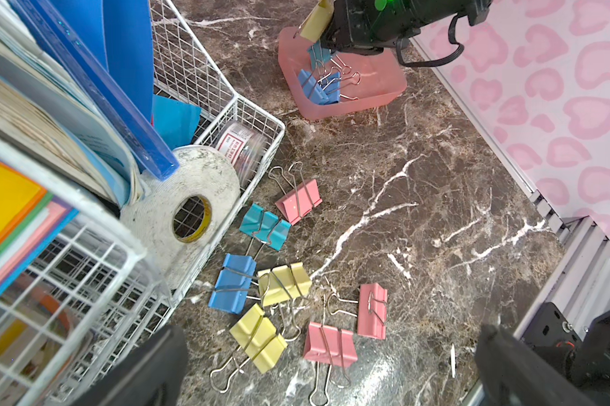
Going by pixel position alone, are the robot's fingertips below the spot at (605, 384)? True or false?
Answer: False.
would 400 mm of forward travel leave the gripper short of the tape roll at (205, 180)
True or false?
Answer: false
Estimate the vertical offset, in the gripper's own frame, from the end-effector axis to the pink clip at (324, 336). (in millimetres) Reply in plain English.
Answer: The up/down offset of the pink clip at (324, 336) from the tool axis, in the end effector's frame, is 200 mm down.
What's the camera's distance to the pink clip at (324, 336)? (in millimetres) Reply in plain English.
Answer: Measured from the camera, the pink clip at (324, 336) is 316 mm away.
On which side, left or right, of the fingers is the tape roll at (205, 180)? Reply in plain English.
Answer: To reach the tape roll at (205, 180), the hand has to go left.
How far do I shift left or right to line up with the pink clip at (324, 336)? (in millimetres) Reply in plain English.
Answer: Measured left/right from the fingertips, the pink clip at (324, 336) sits 7 mm left.
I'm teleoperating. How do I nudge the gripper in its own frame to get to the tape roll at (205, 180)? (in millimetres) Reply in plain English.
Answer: In the gripper's frame, the offset from the fingertips to the tape roll at (205, 180) is 115 mm left, 50 mm down and 184 mm forward.
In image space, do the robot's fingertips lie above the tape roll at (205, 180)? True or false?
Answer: False.
